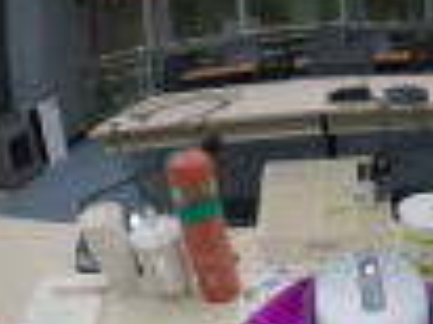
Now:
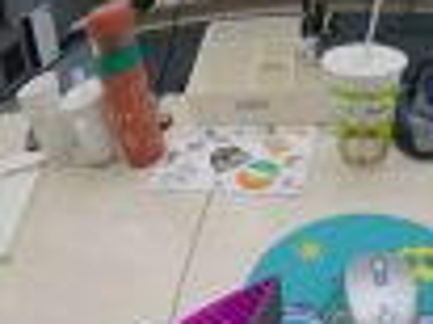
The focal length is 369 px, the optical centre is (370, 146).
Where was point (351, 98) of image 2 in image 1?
[426, 244]
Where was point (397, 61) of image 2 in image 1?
out of view
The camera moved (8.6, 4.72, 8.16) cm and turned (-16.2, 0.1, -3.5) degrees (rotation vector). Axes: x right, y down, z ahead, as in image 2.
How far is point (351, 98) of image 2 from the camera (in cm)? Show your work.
Match in image 1: (426, 244)
Lens distortion: small
Without the rotation = (426, 244) rotated by (16.2, -0.1, 3.5) degrees = (421, 141)
Parallax in x = 421 - 351 = 70 px
Pixels from centre = 421 - 370 = 51 px
Depth = (focal length * move right - pixels from centre * move ahead) / parallax = (369 * 8.6 - 51 * 8.16) / 70 = (3173.4 - 416.16) / 70 = 2757.24 / 70 = 39.4 cm
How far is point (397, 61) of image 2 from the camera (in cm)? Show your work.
Match in image 1: out of view, so can't triangulate
Depth by eye ~ 39.7 cm
